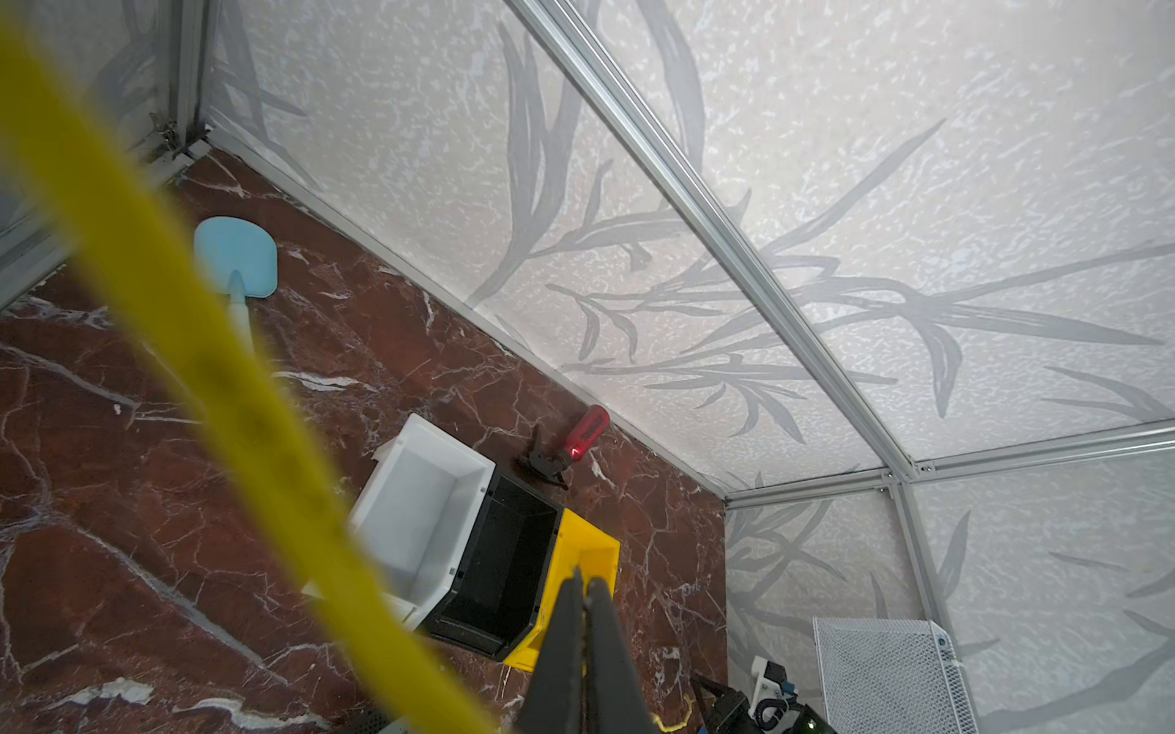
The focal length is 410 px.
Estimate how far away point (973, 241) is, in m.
0.469
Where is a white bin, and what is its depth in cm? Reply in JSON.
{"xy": [414, 513], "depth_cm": 51.0}
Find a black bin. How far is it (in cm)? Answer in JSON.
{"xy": [483, 594], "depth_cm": 53.8}
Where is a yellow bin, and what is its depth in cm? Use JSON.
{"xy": [585, 546], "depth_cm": 64.5}
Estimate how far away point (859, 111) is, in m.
0.393
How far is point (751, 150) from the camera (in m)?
0.435
